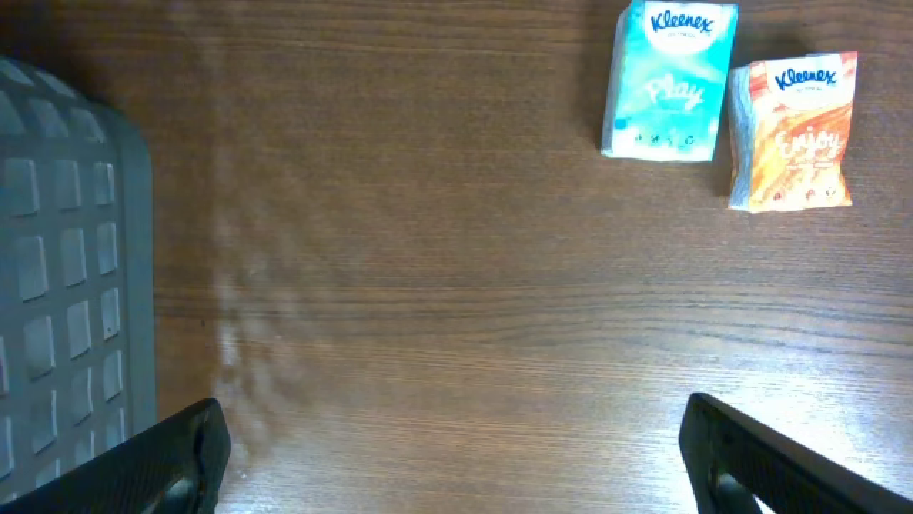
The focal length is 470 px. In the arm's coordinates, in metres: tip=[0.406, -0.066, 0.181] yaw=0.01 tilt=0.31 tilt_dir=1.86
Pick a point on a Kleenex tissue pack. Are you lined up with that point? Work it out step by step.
Kleenex tissue pack: at (674, 36)
Spot straight below the gripper: (483, 263)
Gap right in the image ≈ 0.092 m
Gap up in the image ≈ 0.121 m
Image right, in the arm's axes = (cos(yaw), sin(yaw)) = (cos(0.01), sin(0.01)) = (1.000, 0.010)
Image up, in the arm's axes = (-sin(yaw), cos(yaw)) = (-0.010, 1.000)
Move = gap right · image right + gap up · image up = 0.092 · (1.000, 0.010) + 0.121 · (-0.010, 1.000) = (0.091, 0.122) m
Goal = tip + move = (0.406, -0.066) + (0.091, 0.122) = (0.497, 0.056) m
Distance to move = √(0.091² + 0.122²) = 0.152 m
Lined up (within 0.02 m)? 0.152 ≥ 0.02, so no
